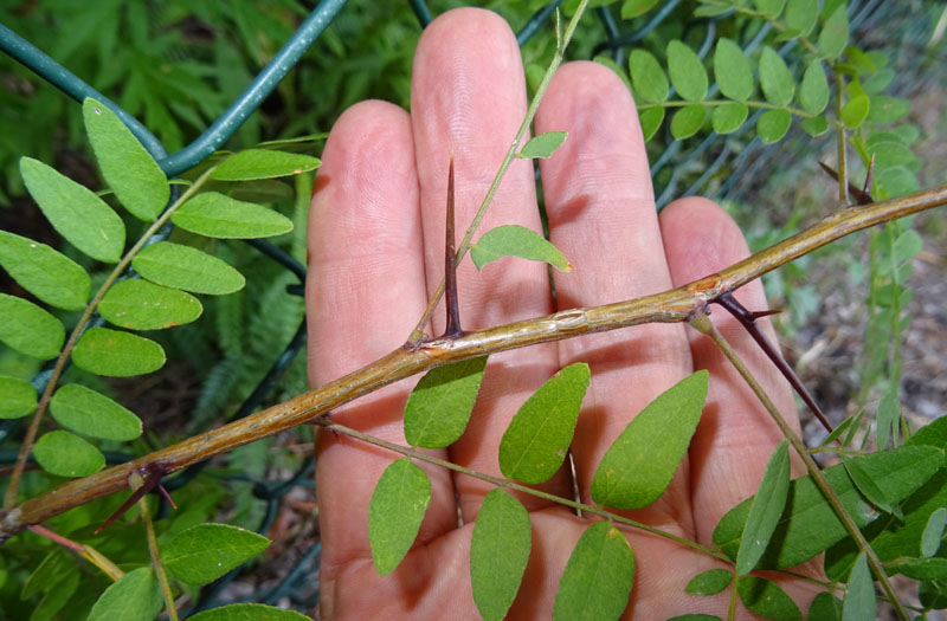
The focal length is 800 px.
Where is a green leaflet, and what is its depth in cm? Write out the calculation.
Position in the image: (651, 447)
Opposite edges: (606, 505), (706, 372)
Size in the image = √((706 - 606)² + (505 - 372)²) = 166 px
Physical size ≈ 2.6 cm
Depth = focal length × physical size / size in the image = 800 × 2.6 / 166 = 12.5 cm
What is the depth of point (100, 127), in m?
0.117
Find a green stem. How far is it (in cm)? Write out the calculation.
Position in the image: (519, 487)
Opposite edges: (316, 420), (728, 558)
Size in the image = √((728 - 316)² + (558 - 420)²) = 434 px
Physical size ≈ 7.1 cm
Depth = focal length × physical size / size in the image = 800 × 7.1 / 434 = 13.1 cm
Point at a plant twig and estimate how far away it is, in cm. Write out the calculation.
Position in the image: (801, 451)
Opposite edges: (700, 309), (906, 619)
Size in the image = √((906 - 700)² + (619 - 309)²) = 372 px
Physical size ≈ 5.7 cm
Depth = focal length × physical size / size in the image = 800 × 5.7 / 372 = 12.3 cm
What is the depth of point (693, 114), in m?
0.167
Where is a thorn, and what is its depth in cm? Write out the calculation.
Position in the image: (451, 270)
Opposite edges: (451, 154), (451, 336)
Size in the image = 336 - 154 = 182 px
Physical size ≈ 2.8 cm
Depth = focal length × physical size / size in the image = 800 × 2.8 / 182 = 12.3 cm
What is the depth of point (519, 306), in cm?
16.8
